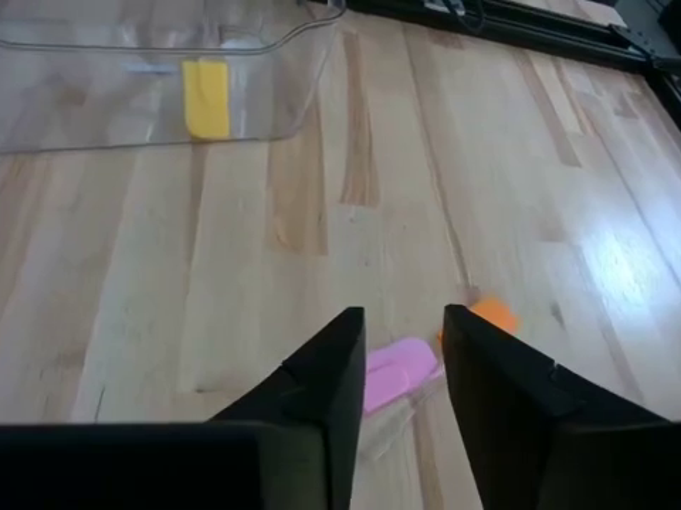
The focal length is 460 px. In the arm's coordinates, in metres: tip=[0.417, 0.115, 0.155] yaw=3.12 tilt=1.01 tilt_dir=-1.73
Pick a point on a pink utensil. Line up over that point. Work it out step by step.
Pink utensil: at (397, 374)
Going straight down, the gripper lands at: (324, 475)
Gap right in the image ≈ 0.041 m
Gap up in the image ≈ 0.057 m
Image right, in the arm's axes = (cos(yaw), sin(yaw)) = (cos(3.12), sin(3.12)) = (-1.000, 0.022)
Image up, in the arm's axes = (-sin(yaw), cos(yaw)) = (-0.022, -1.000)
Move = gap right × image right + gap up × image up = 0.041 × (-1.000, 0.022) + 0.057 × (-0.022, -1.000) = (-0.042, -0.056) m
New position = tip + move = (0.417, 0.115) + (-0.042, -0.056) = (0.375, 0.059) m
Distance to move = √((-0.042)² + (-0.056)²) = 0.070 m
Lined up before the move (within 0.02 m)? 0.070 ≥ 0.02, so no
